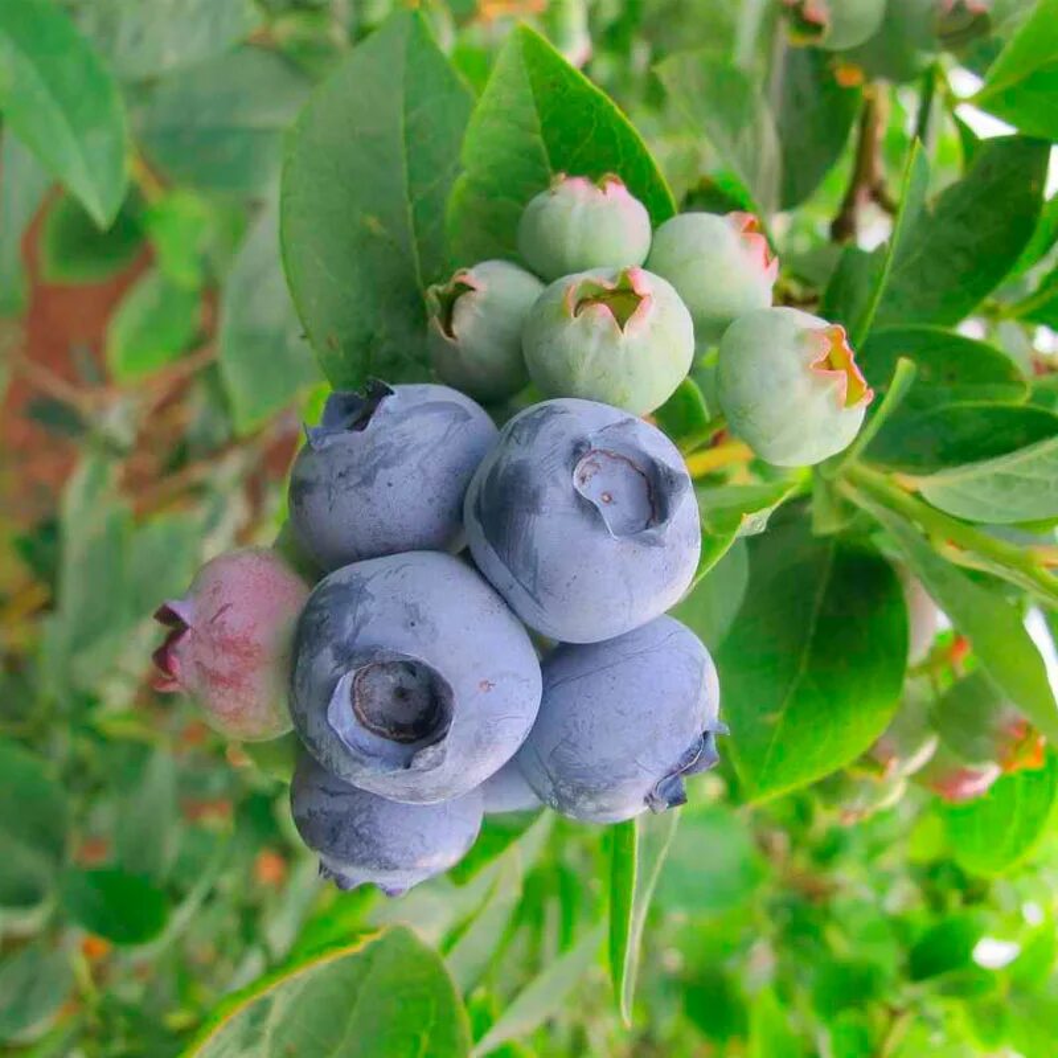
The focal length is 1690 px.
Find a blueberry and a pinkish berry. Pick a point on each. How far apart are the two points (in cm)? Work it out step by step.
Blueberry: pixel (413, 676), depth ≈ 10.6 cm
Pinkish berry: pixel (234, 642), depth ≈ 11.7 cm
Offset across the image ≈ 1.3 cm
Depth offset = 11.7 − 10.6 = 1.1 cm
Distance = √(offset across the image² + depth offset²) = √(1.3² + 1.1²) = 1.7 cm
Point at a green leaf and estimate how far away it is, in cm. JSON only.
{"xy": [372, 204], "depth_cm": 14.2}
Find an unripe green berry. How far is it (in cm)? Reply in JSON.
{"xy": [610, 339], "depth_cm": 11.6}
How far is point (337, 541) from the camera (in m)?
0.116
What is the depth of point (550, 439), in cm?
10.9
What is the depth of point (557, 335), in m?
0.117
